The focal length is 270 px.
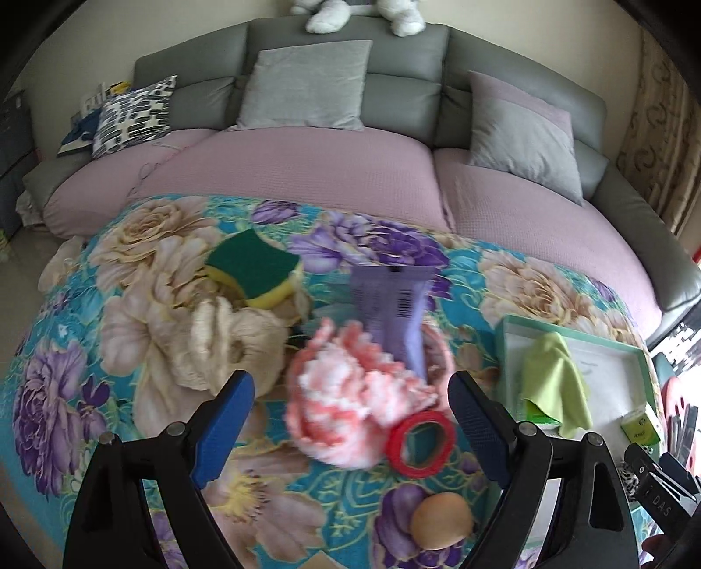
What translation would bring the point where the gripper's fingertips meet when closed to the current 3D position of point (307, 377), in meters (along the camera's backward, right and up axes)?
(-0.019, -0.024, -0.009)

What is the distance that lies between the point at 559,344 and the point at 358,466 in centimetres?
21.5

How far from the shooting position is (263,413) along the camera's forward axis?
0.652ft

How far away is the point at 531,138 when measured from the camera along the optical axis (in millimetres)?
525

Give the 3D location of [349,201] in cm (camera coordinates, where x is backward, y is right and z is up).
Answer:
(-41.5, 0.0, 16.2)

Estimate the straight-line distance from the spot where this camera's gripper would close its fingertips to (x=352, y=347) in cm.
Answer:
5.7

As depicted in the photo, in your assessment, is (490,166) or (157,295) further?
(490,166)

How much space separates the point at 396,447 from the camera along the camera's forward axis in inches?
6.76

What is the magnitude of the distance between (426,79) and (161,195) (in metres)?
0.885

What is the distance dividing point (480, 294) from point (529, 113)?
696mm

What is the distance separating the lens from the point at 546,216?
460mm

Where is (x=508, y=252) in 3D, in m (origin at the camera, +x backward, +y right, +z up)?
(-0.365, 0.250, 0.077)

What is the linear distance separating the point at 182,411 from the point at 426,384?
209mm

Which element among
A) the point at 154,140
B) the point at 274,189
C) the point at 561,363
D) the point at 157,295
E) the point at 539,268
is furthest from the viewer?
the point at 154,140

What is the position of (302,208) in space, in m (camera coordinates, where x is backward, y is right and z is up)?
(-0.382, -0.071, 0.140)

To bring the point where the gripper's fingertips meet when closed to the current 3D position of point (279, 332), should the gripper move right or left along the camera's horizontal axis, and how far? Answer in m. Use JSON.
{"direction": "left", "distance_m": 0.057}

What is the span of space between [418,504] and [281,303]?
0.736ft

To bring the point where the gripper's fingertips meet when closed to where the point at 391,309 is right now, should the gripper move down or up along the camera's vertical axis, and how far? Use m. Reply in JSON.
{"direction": "up", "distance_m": 0.030}

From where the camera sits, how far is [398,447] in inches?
6.76

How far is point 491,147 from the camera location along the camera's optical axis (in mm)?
561

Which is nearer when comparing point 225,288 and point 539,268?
point 225,288

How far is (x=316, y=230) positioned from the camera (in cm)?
34.4

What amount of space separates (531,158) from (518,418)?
0.700 m

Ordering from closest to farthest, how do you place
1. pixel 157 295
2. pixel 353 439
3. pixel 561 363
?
pixel 353 439 < pixel 561 363 < pixel 157 295

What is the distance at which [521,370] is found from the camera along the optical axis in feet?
0.761

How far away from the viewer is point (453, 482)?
0.172 metres

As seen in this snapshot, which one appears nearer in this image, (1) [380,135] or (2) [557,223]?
(2) [557,223]
